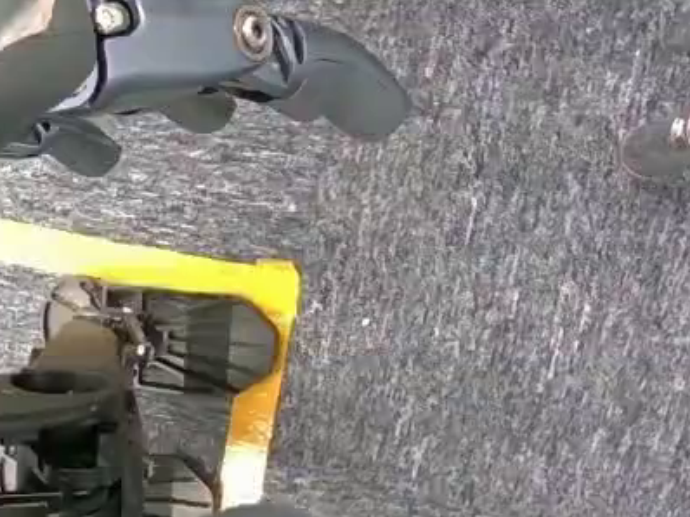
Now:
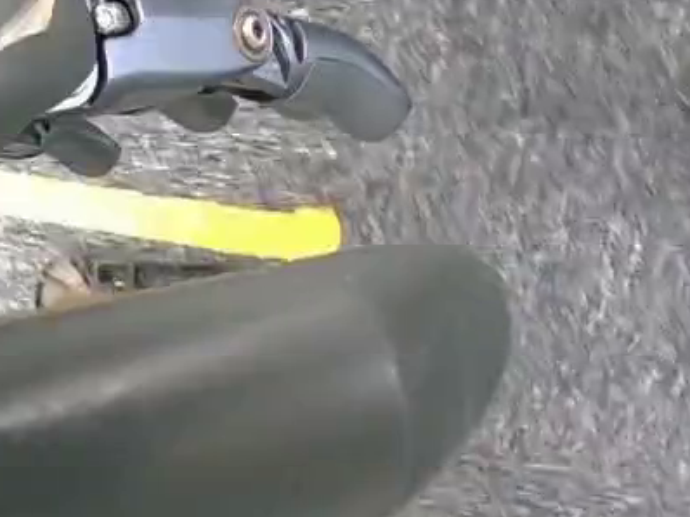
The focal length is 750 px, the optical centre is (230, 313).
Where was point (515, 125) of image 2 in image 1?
[470, 187]
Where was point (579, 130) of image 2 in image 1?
[531, 194]
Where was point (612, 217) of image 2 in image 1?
[563, 279]
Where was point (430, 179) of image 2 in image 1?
[387, 236]
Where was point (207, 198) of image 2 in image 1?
[172, 247]
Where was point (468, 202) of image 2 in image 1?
[424, 259]
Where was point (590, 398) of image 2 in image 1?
[539, 454]
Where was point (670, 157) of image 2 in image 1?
[618, 222]
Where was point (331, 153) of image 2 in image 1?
[292, 208]
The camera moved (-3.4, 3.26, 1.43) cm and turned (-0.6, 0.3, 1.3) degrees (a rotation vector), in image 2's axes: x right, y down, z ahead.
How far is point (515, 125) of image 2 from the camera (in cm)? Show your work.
Match in image 1: (470, 187)
Lens distortion: small
Corrected for the turn = (470, 187) rotated by (0.6, -0.3, -1.3) degrees = (463, 174)
Parallax in x = 463 - 515 = -52 px
Pixels from centre = 463 - 230 = 233 px
Depth = (focal length · move right - pixels from centre · move ahead) / parallax = (750 · (-3.4) - 233 · 1.43) / (-52) = (-2550 - 333.19) / (-52) = -2883.19 / (-52) = 55.4 cm
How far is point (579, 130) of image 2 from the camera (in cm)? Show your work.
Match in image 1: (531, 194)
Lens distortion: small
Corrected for the turn = (531, 194) rotated by (0.6, -0.3, -1.3) degrees = (524, 179)
Parallax in x = 524 - 579 = -55 px
Pixels from centre = 524 - 230 = 294 px
Depth = (focal length · move right - pixels from centre · move ahead) / parallax = (750 · (-3.4) - 294 · 1.43) / (-55) = (-2550 - 420.42) / (-55) = -2970.42 / (-55) = 54.0 cm
